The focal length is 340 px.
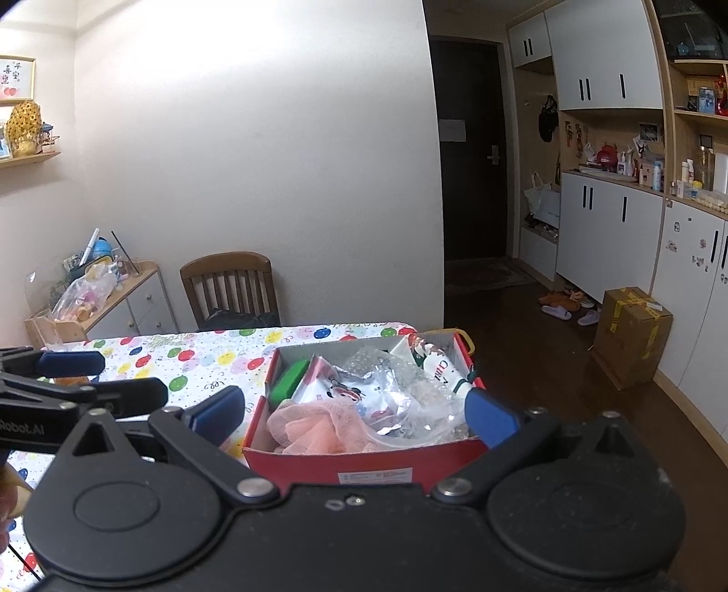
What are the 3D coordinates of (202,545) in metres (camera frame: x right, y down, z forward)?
(-0.024, 0.036, 0.039)

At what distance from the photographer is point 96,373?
19.6cm

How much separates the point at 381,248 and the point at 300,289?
389 millimetres

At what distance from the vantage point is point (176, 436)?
71 millimetres

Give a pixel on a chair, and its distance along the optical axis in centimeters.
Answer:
[230, 285], 141.2 centimeters

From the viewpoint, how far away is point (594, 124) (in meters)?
1.737

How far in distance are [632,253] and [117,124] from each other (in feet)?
8.809

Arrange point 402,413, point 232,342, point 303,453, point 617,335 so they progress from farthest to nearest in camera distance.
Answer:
point 617,335 > point 232,342 > point 402,413 > point 303,453

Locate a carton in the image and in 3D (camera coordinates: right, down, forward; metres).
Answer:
(629,335), at (1.323, 0.117, 1.250)

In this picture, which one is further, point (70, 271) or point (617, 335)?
point (617, 335)

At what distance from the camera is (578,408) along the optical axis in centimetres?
131.3

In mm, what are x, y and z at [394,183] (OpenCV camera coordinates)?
(147, -508, 1281)

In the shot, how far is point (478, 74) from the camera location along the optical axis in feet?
7.566

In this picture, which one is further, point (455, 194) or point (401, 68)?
point (455, 194)

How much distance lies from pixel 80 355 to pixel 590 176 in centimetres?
242.8

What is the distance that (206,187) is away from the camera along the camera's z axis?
123.2 centimetres

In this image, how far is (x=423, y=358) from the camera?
0.456 meters

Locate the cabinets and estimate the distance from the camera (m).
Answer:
(609, 228), 1.591 m

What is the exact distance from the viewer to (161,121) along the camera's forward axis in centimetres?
107.8

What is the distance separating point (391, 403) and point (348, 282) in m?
1.074
